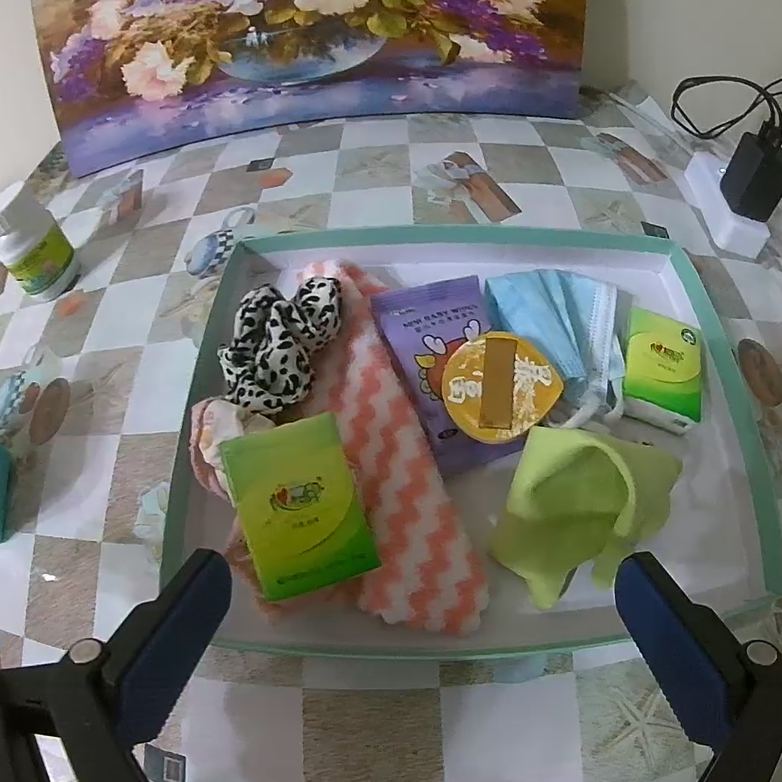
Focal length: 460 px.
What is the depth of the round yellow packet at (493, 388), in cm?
21.1
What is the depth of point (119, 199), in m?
0.366
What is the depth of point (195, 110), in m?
0.375
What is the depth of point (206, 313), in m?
0.284
